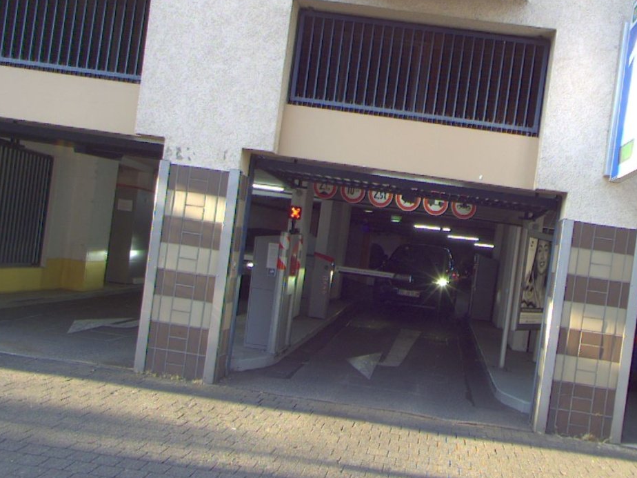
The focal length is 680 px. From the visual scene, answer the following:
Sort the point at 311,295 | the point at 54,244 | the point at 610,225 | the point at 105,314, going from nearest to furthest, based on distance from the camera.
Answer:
the point at 610,225 < the point at 105,314 < the point at 54,244 < the point at 311,295

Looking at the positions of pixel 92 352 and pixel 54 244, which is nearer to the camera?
pixel 92 352

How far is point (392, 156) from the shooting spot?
6.79 m

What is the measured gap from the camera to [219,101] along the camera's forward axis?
691 cm

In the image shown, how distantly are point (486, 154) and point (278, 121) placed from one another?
2.08 metres

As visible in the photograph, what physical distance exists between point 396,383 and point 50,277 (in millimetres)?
6676

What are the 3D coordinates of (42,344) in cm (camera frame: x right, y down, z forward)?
(-305, 115, 802)

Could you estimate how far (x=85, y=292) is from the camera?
12333mm

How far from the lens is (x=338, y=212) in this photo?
15.4 m

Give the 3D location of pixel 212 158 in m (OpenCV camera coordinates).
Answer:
(-1.02, -0.76, 6.94)

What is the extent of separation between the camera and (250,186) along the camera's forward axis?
7142 millimetres

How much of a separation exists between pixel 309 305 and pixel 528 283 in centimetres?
425

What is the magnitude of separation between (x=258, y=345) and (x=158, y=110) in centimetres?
299

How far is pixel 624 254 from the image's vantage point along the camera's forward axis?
6183mm

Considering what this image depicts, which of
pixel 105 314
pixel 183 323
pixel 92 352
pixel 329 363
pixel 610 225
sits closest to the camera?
pixel 610 225

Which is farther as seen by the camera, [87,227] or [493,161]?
[87,227]

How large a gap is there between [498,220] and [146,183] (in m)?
7.62

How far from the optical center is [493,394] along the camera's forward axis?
790 cm

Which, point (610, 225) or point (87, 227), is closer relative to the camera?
point (610, 225)

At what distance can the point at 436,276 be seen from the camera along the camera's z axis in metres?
15.7

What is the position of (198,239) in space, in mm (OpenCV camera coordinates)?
(-1156, 3, 6889)

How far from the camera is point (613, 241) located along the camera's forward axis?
621 cm

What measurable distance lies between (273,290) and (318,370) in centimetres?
110
